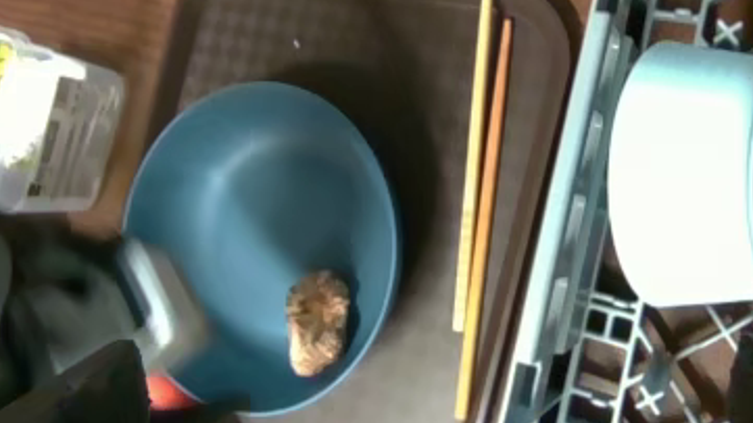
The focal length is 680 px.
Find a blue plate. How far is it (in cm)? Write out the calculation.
Pixel: (263, 203)
Opposite edges: (219, 93), (319, 396)
Apparent size = sqrt((319 - 219)**2 + (396 - 93)**2) = 319 px
Real size ~ 20.1 cm
Depth = focal length * real size / apparent size = 680 * 20.1 / 319 = 42.8 cm
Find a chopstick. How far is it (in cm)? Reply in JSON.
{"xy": [503, 51], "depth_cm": 41.1}
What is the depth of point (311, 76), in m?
0.463
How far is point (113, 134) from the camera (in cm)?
52.2
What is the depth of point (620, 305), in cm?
36.3
